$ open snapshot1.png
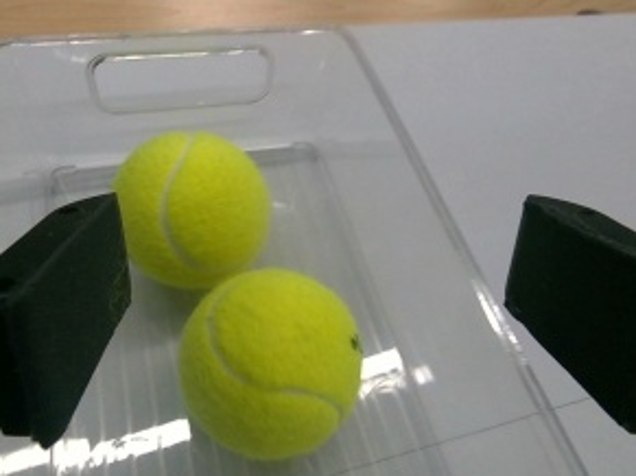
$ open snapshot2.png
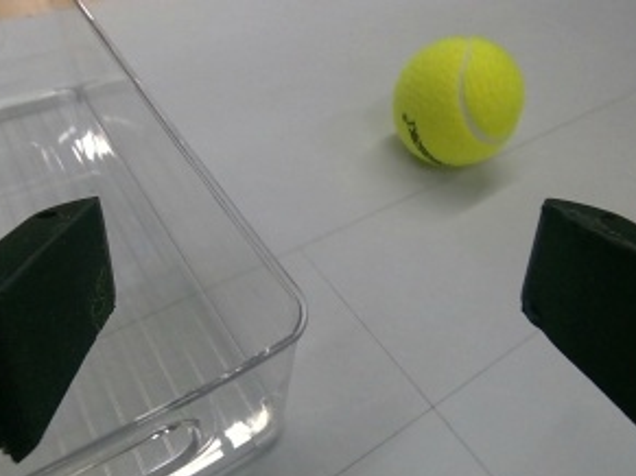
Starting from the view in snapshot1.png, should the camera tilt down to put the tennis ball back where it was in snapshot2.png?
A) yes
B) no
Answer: A
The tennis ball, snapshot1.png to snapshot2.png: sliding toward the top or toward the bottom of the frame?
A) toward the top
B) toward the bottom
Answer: A
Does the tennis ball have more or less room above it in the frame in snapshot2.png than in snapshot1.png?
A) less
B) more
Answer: A
